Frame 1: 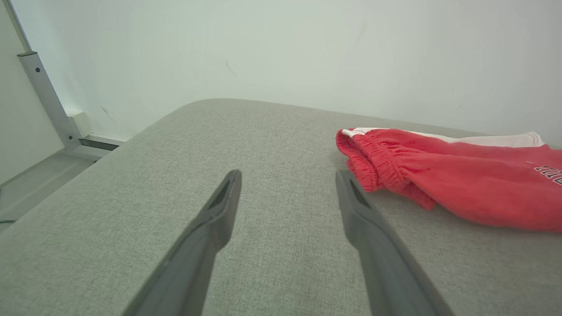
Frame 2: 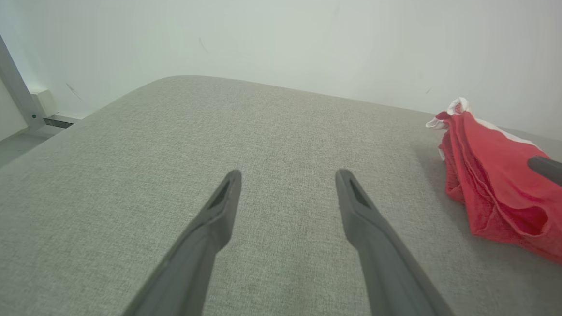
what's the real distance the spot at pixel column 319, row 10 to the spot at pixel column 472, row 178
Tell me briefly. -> approx 51.0 cm
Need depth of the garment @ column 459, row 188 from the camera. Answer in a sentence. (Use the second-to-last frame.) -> It's roughly 20.1 cm from the lens.
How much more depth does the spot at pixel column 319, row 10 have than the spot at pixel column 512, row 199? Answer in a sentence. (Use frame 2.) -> The spot at pixel column 319, row 10 is farther by 36.5 cm.
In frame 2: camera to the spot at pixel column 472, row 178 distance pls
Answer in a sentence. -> I'd estimate 20.5 cm.
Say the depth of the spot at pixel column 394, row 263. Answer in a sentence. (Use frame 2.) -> Its depth is about 6.2 cm.
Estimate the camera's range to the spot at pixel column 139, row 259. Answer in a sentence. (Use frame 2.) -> The depth is 16.7 cm.
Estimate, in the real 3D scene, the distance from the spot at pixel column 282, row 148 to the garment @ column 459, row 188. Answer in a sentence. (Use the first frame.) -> My estimate is 19.8 cm.
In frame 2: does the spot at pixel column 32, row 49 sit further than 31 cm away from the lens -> yes
